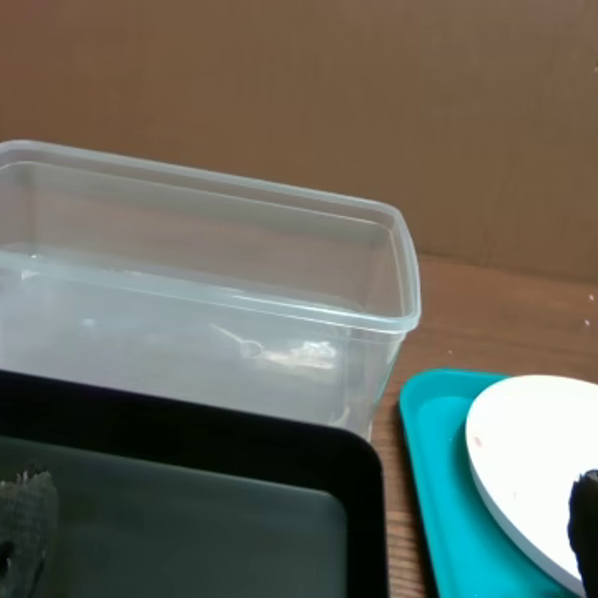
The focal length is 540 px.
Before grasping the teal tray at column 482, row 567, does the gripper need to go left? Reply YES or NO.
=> NO.
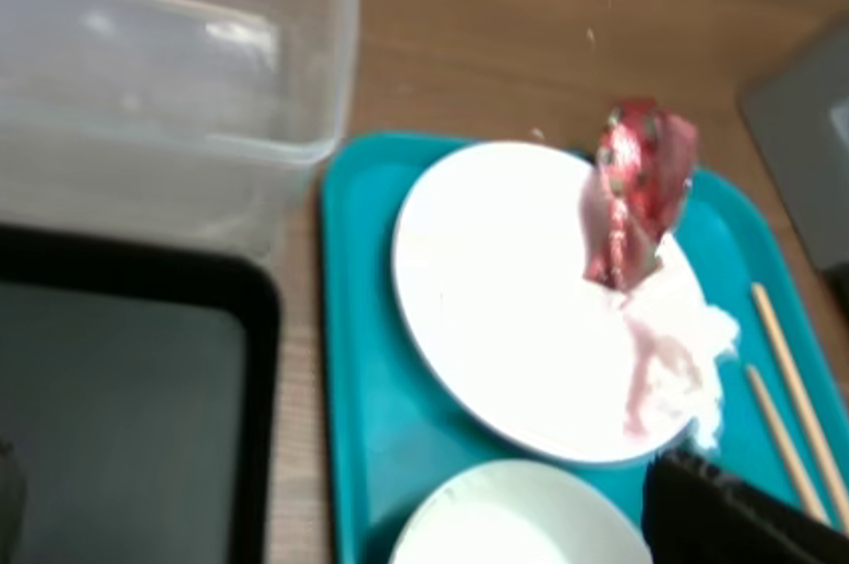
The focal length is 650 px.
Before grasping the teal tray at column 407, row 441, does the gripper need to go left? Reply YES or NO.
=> NO.
